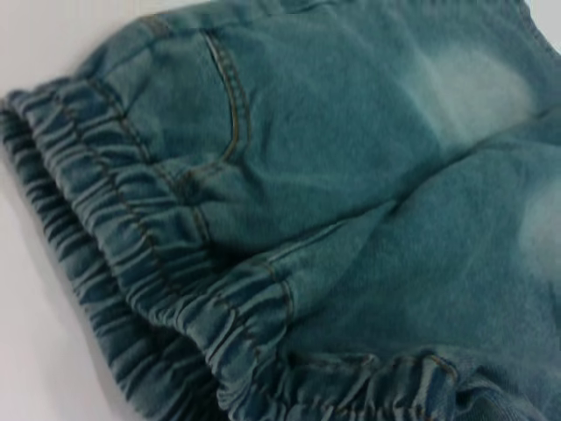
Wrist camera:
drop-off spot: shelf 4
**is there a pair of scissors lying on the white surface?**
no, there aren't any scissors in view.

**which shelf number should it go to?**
shelf 4

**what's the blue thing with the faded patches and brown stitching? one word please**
jeans

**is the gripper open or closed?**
you can't tell, since no gripper is visible in the photo.

**What's the extra depth of the surface at [534, 363] beyond the gathered waist at [131, 262]? Give it in metres.**
0.084 m.

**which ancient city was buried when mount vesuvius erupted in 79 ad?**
pompeii

